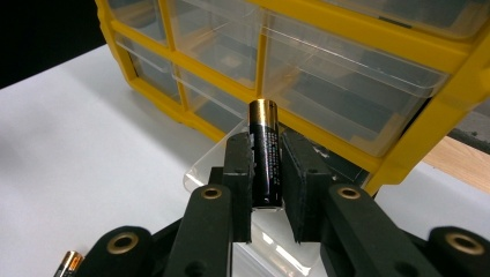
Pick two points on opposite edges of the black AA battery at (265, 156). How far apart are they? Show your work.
True span ≈ 4.1 cm
Opposite edges: (262, 99), (268, 207)
Apparent span = √((268 - 262)² + (207 - 99)²) = 108 px
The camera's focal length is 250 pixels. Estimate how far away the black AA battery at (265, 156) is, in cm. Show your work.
Distance = focal length × true span / apparent span = 250 × 4.1 / 108 = 9.5 cm
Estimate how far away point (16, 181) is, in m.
0.313
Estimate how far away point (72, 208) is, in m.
0.290
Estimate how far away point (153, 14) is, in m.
0.270
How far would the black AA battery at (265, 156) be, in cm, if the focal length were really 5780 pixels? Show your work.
Distance = focal length × true span / apparent span = 5780 × 4.1 / 108 = 219.4 cm
